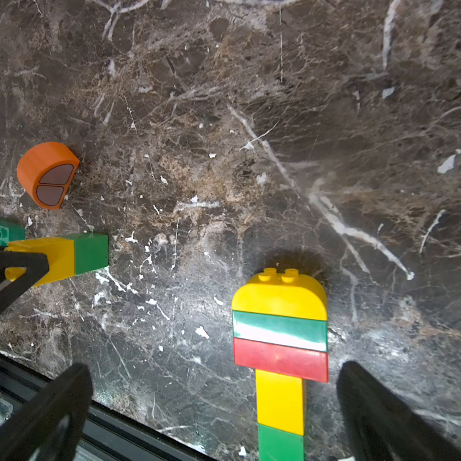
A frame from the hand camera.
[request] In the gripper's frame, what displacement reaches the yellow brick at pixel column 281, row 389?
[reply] In the end effector's own frame, reaching the yellow brick at pixel column 281, row 389 takes a move of 4.5 cm to the right, 8.4 cm down and 5.1 cm forward.
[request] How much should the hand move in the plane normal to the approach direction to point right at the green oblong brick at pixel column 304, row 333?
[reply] The in-plane displacement from the gripper axis to the green oblong brick at pixel column 304, row 333 amounts to 5.7 cm to the right and 4.3 cm down.
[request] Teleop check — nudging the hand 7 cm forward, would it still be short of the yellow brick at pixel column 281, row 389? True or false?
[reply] False.
